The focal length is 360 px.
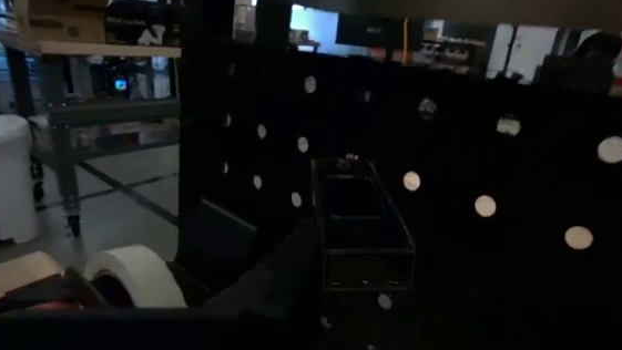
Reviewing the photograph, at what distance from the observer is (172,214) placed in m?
2.314

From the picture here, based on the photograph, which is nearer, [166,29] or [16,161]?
[16,161]

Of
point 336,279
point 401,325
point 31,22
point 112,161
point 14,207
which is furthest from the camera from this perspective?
point 112,161

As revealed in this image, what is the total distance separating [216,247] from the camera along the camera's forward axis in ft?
0.777

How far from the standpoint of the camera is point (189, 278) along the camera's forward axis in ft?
0.791

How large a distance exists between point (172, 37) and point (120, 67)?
6.194ft

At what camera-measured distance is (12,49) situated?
1.843m

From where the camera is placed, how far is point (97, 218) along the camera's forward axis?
2.181 metres

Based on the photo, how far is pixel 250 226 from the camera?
0.745ft

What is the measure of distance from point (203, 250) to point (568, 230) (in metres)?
0.204

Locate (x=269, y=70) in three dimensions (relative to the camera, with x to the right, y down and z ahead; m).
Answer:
(-0.022, -0.058, 0.200)

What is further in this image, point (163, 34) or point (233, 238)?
point (163, 34)

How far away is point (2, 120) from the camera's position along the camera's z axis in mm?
1822

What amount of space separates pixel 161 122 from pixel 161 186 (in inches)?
20.83

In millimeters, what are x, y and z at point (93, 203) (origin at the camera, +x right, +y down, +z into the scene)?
(-1376, 180, 2344)

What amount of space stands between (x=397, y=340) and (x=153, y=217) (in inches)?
91.03

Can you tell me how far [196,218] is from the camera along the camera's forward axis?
0.827ft
